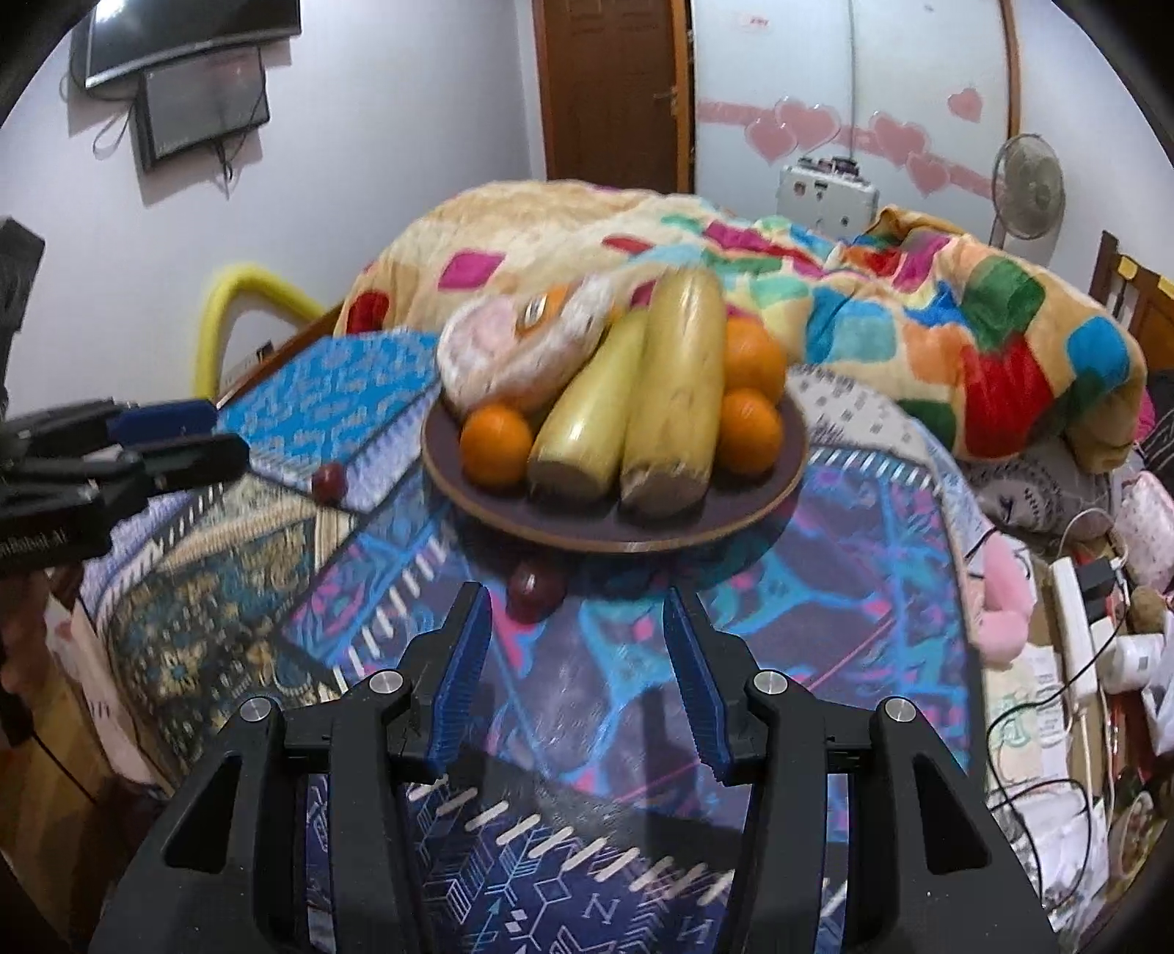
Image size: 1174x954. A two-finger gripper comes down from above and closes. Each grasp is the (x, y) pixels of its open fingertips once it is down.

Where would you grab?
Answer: [[323, 515], [346, 461]]

